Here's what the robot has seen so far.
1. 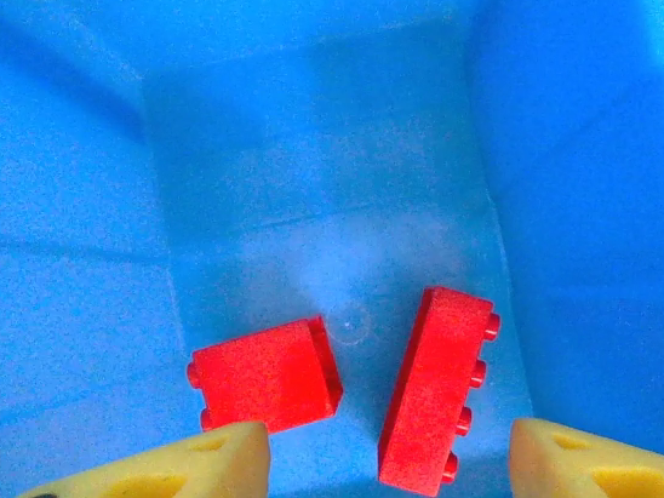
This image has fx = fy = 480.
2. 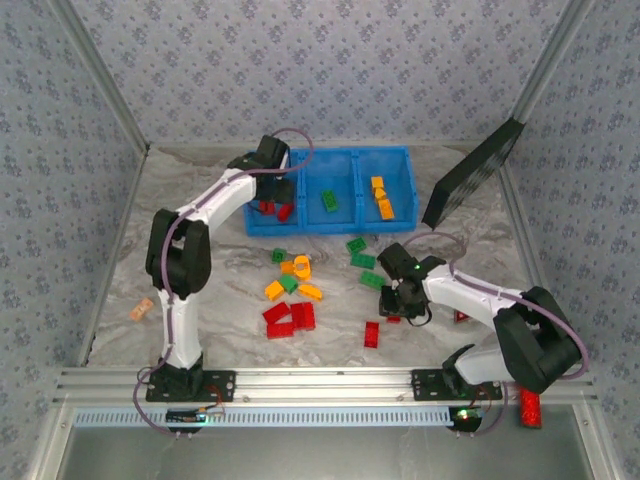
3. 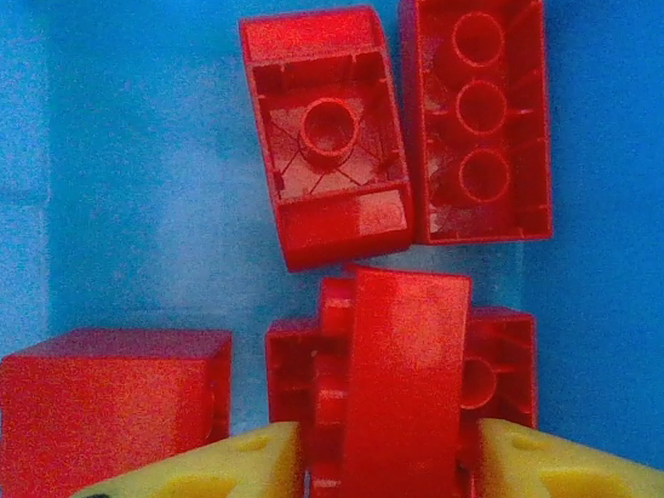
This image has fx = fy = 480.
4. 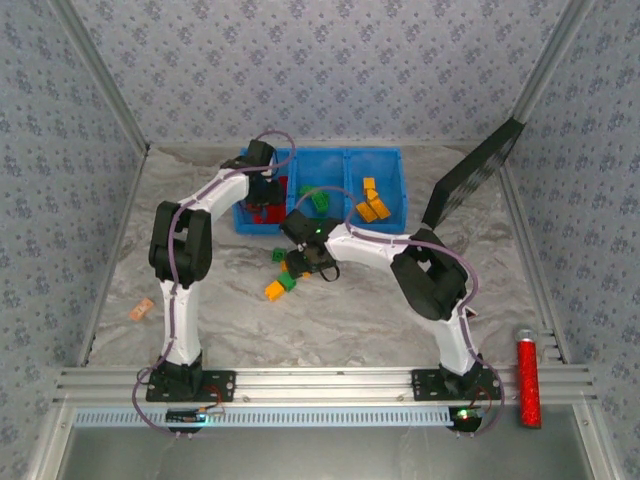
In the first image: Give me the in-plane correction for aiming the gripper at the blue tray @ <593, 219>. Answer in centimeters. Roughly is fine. right: 5 centimeters / up: 4 centimeters
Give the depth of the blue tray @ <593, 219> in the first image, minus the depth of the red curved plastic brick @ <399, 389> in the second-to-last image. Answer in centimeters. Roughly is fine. 3 centimeters
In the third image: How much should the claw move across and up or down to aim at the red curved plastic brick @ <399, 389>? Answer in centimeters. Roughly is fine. right: 0 centimeters / up: 2 centimeters
